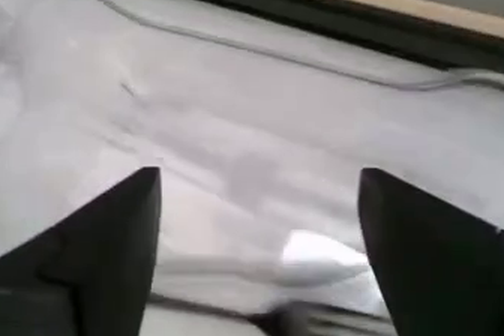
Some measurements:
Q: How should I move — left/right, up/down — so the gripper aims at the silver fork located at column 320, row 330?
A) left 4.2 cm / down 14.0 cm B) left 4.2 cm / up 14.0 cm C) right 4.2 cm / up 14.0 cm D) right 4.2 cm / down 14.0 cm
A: D)
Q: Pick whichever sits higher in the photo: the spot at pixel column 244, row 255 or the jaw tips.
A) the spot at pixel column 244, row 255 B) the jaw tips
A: B)
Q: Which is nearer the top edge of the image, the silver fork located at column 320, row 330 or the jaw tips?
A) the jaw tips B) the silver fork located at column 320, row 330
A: A)
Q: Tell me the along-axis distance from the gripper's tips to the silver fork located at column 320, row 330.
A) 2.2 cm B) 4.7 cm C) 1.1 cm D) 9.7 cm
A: D)
